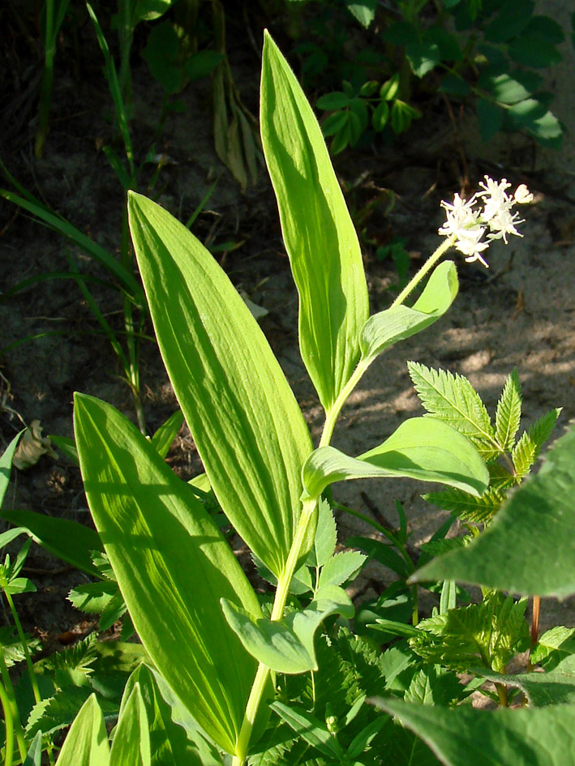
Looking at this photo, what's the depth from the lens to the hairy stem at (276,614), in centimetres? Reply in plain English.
The depth of the hairy stem at (276,614) is 30.0 cm.
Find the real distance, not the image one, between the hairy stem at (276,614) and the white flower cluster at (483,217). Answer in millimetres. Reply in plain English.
The distance from the hairy stem at (276,614) to the white flower cluster at (483,217) is 125 mm.
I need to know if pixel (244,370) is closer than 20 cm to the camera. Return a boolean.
false
